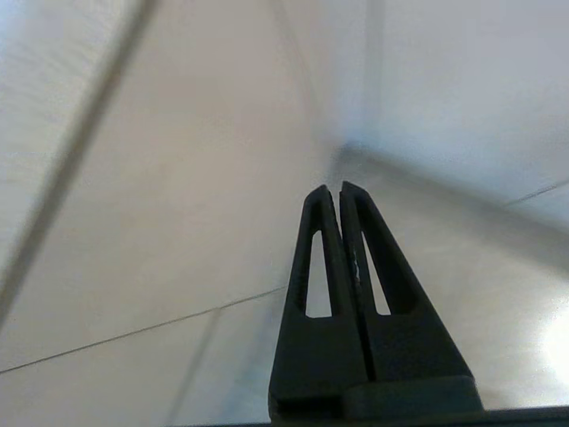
[INFO] Euclidean pixel 473,294–pixel 512,276 (centimetres): 9.9
[INFO] estimated 3D distance, pixel 294,64 to pixel 509,295 (centimetres): 74.0
[INFO] distance camera to pixel 509,295 (centimetres): 84.7
[INFO] pixel 560,332 to pixel 294,64 depth separation (centimetres): 36.3
